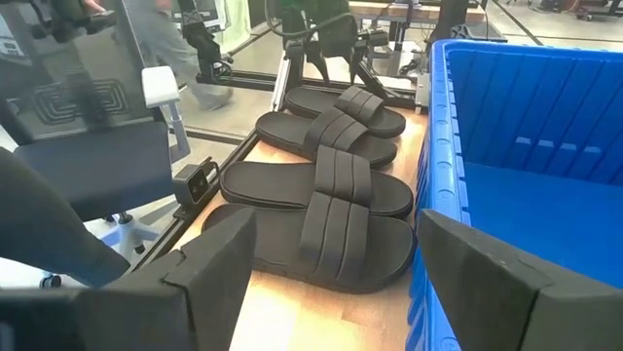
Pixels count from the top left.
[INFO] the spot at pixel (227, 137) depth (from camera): 235.9 cm
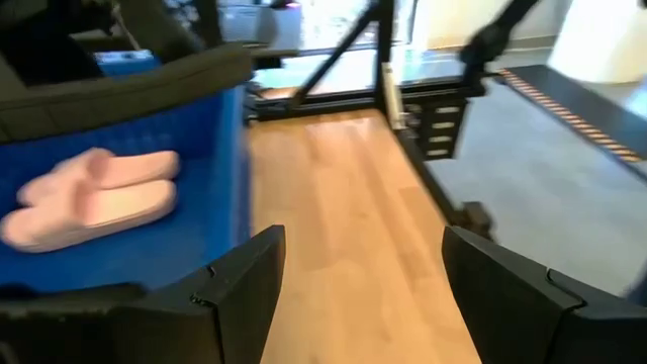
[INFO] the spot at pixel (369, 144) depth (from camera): 71.9 cm
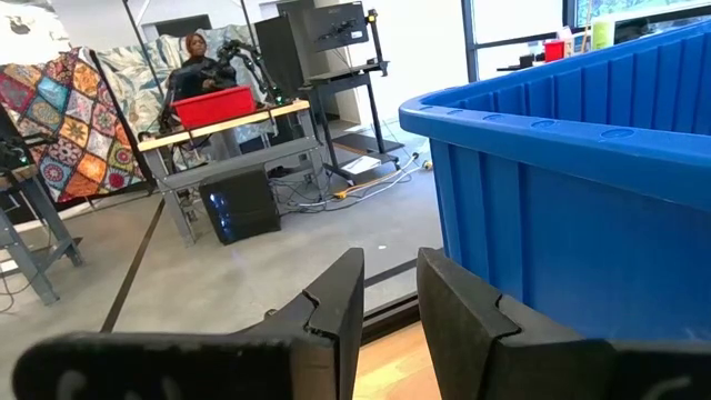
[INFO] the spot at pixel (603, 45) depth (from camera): 217.1 cm
